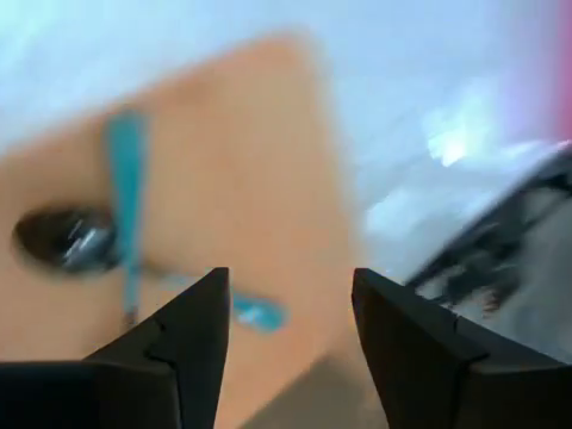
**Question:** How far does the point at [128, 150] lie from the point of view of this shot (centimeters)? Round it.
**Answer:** 18 centimeters

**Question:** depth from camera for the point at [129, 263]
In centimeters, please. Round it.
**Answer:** 20 centimeters

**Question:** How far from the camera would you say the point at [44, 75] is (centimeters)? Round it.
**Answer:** 16 centimeters

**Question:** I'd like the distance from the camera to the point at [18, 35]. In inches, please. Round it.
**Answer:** 6 inches

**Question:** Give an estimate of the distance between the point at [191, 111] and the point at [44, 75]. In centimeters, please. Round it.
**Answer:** 7 centimeters

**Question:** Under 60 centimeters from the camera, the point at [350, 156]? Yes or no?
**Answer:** yes

